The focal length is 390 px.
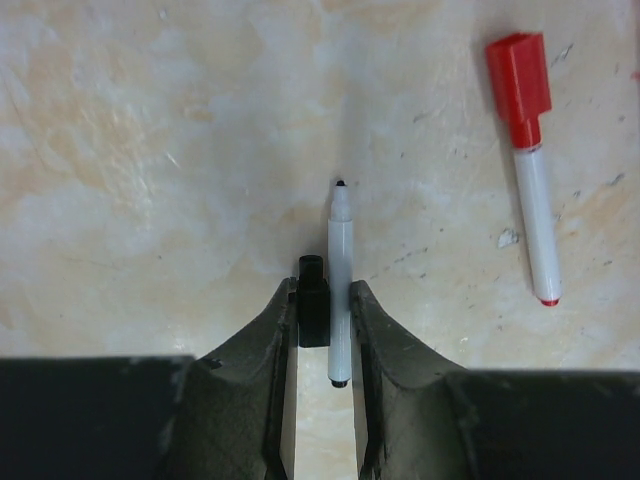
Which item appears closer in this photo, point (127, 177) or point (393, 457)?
point (393, 457)

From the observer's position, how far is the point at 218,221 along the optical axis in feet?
0.465

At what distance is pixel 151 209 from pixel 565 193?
0.152 metres

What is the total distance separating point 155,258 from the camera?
5.80 inches

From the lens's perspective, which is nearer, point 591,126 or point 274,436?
point 274,436

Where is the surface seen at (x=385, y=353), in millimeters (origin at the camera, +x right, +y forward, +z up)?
(13, 81, -23)

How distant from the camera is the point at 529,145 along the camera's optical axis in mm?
126

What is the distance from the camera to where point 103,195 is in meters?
0.135

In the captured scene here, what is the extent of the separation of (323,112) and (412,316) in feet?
0.306

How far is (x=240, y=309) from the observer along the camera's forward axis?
161 millimetres

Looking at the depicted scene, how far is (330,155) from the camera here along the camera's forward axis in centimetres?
13.3

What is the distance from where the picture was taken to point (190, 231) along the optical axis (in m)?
0.143

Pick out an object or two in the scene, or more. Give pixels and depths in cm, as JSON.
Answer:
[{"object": "short black pen cap", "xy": [313, 312], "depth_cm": 14.0}, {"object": "capped red pen", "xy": [533, 190], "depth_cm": 13.6}, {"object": "uncapped white pen", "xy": [340, 280], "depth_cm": 14.8}]

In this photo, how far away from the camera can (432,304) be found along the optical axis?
16.6cm

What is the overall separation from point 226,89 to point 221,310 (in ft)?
0.283

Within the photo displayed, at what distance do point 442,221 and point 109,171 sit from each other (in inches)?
4.70

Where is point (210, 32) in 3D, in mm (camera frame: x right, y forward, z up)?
(-34, 113, 61)

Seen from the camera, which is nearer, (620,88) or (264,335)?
(264,335)
